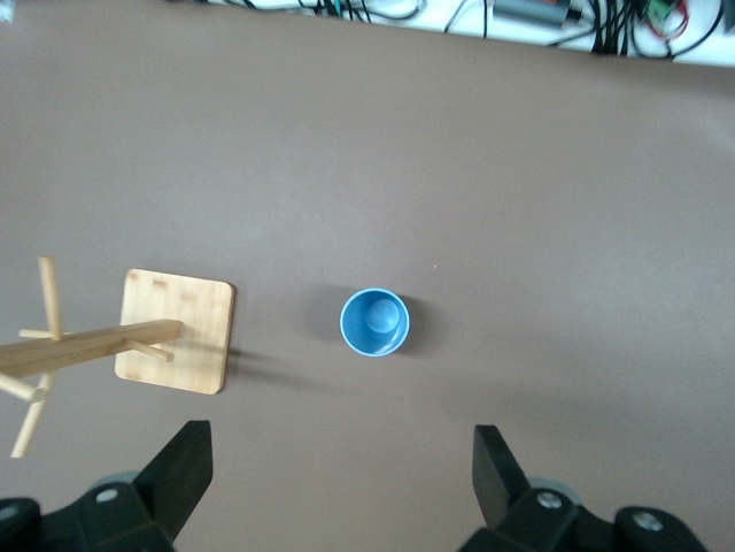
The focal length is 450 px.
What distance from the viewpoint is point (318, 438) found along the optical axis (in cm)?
62.1

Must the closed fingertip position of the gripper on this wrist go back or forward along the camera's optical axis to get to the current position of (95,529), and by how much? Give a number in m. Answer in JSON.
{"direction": "back", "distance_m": 0.069}

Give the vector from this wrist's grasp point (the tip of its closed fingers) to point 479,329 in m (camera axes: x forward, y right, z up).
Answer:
(0.435, 0.156, -0.003)

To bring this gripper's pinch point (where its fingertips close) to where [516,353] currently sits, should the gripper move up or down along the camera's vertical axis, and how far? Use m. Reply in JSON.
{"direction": "down", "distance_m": 0.035}

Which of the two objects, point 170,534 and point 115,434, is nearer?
point 170,534

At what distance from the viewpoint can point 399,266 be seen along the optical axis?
2.003 ft

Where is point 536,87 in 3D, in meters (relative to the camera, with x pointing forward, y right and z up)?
(0.593, 0.222, 0.258)

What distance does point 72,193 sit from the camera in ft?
2.157

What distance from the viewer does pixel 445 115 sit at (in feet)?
1.983

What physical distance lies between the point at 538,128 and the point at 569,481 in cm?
47.2

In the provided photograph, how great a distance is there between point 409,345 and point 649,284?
0.325 m

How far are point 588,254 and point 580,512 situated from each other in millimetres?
542

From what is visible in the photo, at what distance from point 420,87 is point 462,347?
35.9cm

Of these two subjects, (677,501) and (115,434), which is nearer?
(677,501)

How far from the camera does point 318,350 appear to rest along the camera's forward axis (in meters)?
0.621

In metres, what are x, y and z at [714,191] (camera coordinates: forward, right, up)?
(0.571, 0.445, 0.116)

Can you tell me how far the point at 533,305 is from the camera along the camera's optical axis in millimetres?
593

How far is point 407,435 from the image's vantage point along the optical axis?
609 mm

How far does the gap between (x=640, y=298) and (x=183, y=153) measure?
661 mm

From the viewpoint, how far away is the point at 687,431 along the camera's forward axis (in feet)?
1.882

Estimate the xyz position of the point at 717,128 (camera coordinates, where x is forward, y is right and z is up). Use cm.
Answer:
(57.1, 44.7, 19.7)

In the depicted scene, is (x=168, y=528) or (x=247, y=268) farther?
(x=247, y=268)

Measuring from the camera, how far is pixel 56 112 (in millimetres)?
660

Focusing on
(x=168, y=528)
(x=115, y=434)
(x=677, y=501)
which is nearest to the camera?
(x=168, y=528)

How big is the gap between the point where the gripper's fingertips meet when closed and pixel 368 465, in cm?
48.9

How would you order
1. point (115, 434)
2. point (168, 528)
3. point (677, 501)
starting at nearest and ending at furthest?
point (168, 528) → point (677, 501) → point (115, 434)

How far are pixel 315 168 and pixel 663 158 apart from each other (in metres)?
0.462
